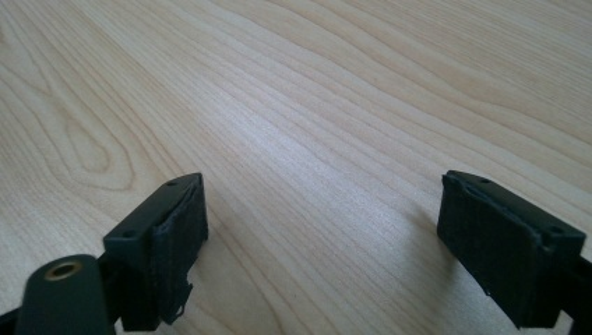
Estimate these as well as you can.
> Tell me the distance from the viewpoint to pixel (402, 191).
~11.0 centimeters.
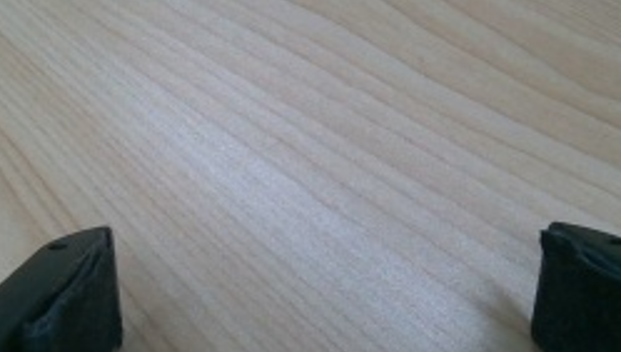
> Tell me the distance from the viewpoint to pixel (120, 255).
~10.7 centimeters.
